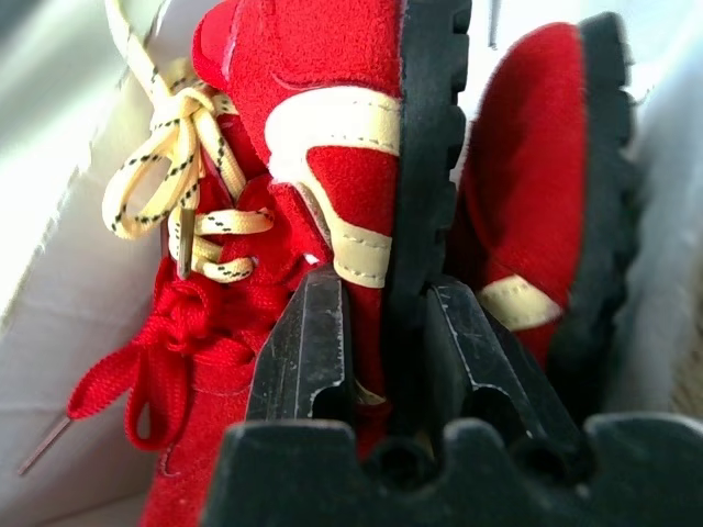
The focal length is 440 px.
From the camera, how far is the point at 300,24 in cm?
7.5

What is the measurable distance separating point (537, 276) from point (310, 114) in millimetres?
55

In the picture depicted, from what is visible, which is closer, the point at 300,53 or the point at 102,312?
the point at 300,53

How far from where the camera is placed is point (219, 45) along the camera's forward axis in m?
0.10

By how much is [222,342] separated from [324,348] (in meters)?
0.06

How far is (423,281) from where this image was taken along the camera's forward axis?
8.3 centimetres

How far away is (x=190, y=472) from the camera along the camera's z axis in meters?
0.11

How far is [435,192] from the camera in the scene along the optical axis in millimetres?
78

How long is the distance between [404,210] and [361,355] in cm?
3.0

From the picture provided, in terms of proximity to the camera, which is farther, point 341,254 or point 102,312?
point 102,312

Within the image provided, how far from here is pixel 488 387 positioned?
0.207 ft

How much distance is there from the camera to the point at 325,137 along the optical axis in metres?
0.08

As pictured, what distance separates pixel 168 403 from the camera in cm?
11.9

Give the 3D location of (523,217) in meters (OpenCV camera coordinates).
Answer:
(0.038, -0.010, 0.094)

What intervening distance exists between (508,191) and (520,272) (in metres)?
0.02

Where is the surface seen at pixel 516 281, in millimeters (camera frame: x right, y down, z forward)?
(35, 4, 90)

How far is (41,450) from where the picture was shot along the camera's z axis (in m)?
0.14

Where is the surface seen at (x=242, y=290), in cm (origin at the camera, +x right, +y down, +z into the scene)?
(-2.7, 0.7, 11.4)

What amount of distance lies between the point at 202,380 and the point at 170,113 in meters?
0.07

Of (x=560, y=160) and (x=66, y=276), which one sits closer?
(x=560, y=160)
